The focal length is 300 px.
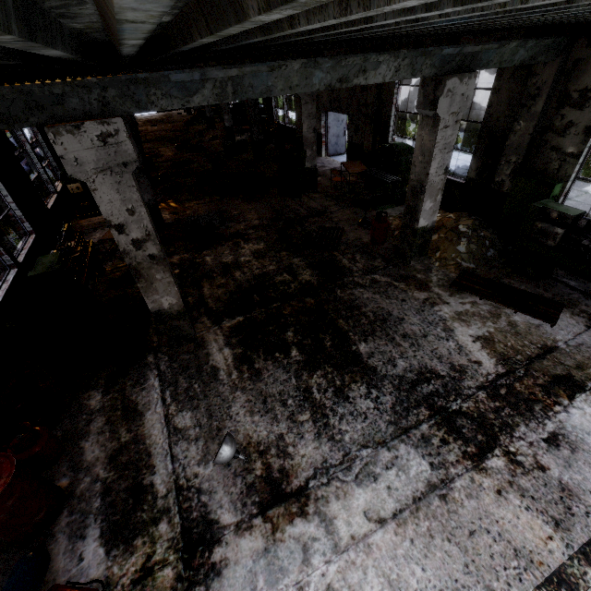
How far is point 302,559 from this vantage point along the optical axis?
330 centimetres

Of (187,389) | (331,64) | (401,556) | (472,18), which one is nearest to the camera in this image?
(472,18)

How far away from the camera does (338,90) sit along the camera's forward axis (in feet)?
43.1

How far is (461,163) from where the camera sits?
13984mm

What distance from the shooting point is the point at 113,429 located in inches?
183

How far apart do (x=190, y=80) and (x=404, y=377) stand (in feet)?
17.5

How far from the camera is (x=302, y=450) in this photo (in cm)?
422

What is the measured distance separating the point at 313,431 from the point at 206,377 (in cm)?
215

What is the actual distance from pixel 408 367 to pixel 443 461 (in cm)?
153

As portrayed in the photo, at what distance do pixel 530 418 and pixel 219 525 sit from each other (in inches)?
179

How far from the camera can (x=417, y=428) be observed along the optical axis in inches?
171

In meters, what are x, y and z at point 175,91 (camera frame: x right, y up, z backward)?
(-1.51, 2.57, -3.74)

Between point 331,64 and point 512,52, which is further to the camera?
point 512,52

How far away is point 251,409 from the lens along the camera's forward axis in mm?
4762

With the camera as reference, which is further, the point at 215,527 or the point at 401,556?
the point at 215,527

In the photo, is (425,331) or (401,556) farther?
(425,331)

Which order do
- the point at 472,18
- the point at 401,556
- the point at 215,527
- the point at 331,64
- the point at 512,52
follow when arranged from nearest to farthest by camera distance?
the point at 472,18 < the point at 401,556 < the point at 215,527 < the point at 331,64 < the point at 512,52

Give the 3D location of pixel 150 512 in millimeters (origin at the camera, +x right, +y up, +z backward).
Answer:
(-1833, -2758, -3748)

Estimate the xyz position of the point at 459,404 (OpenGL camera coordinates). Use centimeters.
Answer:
(254, -170, -459)

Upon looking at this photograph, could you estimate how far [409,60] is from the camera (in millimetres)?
4742

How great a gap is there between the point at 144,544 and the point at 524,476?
15.6 ft

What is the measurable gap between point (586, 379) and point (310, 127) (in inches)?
403

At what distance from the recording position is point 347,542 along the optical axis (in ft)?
11.1
